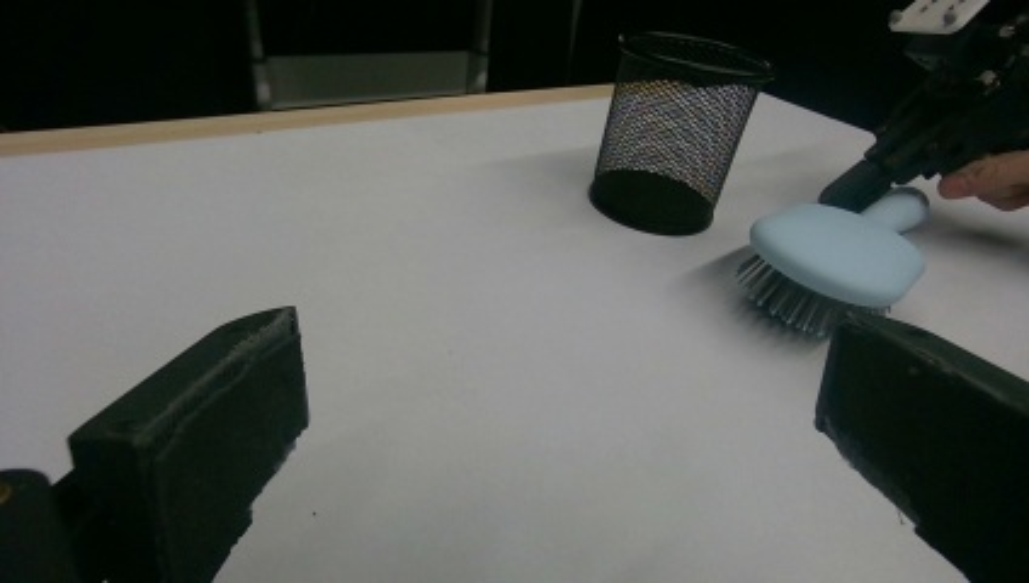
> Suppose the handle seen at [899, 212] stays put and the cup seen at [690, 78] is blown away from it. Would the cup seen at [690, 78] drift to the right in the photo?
No
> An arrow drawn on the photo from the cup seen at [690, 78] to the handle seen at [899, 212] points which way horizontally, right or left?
Right
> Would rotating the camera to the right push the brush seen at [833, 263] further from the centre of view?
No
